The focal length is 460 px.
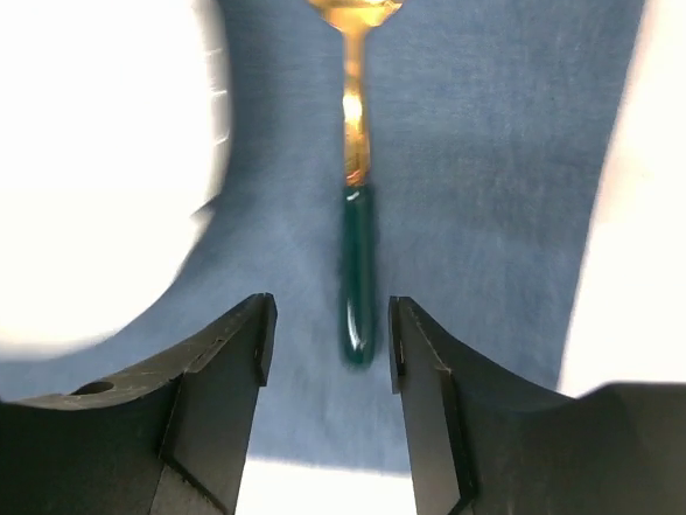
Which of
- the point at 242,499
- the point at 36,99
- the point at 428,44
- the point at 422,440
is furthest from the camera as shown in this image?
the point at 242,499

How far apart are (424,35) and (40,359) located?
0.241 m

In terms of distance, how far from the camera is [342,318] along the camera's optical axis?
0.661 ft

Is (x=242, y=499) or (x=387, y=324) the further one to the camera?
(x=242, y=499)

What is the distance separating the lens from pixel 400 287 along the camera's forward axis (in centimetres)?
19.4

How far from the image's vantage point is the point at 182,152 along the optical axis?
0.503 feet

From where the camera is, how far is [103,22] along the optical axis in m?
0.162

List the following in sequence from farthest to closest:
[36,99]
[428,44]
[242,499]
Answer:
1. [242,499]
2. [36,99]
3. [428,44]

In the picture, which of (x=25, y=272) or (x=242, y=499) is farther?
(x=242, y=499)

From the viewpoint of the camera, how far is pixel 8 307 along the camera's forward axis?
19.1 cm

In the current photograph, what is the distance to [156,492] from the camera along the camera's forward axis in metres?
0.068

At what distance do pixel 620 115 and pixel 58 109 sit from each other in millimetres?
214

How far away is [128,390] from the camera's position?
7.5 cm

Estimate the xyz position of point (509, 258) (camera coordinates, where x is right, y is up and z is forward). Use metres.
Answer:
(0.067, 0.000, 0.182)

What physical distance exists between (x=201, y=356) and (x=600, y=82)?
0.509 ft

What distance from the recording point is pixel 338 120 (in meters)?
0.172

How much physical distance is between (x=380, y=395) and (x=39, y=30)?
20.5 centimetres

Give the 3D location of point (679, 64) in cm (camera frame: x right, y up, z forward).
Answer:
(11.5, 6.6, 15.2)

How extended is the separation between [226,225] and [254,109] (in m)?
0.051

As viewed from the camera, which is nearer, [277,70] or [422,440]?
[422,440]

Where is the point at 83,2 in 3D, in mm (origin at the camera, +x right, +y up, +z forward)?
(-93, 92, 162)

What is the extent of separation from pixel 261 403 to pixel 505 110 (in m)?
0.170

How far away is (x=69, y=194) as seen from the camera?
0.194m
